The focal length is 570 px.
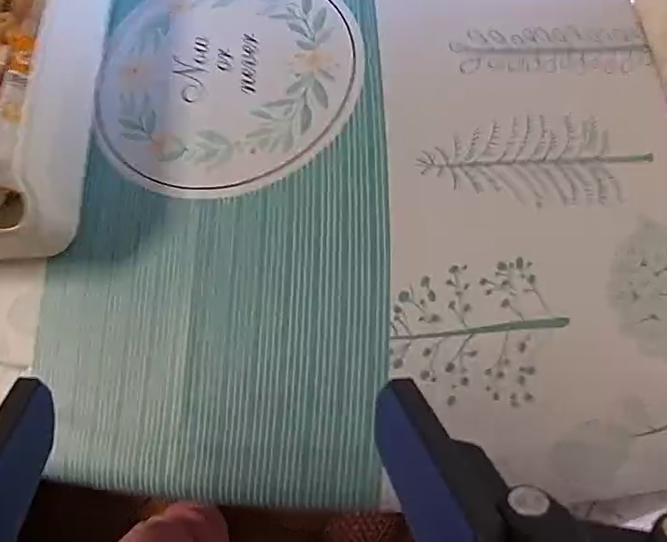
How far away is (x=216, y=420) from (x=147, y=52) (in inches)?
10.59

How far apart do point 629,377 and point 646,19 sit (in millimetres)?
246

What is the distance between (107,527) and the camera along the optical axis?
94.0 cm

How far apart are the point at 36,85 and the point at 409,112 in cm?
23.3

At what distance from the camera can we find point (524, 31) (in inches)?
14.11

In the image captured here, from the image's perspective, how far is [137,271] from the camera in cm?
34.3

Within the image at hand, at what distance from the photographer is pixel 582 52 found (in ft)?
1.15

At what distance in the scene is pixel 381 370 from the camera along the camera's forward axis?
313 mm

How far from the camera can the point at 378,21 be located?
37.2 cm

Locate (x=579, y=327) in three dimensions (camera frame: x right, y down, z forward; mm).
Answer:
(144, 33, 307)

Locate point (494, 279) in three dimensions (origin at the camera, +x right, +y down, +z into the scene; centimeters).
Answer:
(9.3, 0.6, 31.9)

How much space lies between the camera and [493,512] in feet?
0.26

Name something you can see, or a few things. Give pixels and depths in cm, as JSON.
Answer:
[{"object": "round emblem", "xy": [226, 90], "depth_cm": 37.0}]

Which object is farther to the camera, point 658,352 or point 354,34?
point 354,34

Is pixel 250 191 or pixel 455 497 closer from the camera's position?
pixel 455 497

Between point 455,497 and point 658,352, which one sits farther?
point 658,352

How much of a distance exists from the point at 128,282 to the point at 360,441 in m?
0.17

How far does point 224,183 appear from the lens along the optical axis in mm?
352
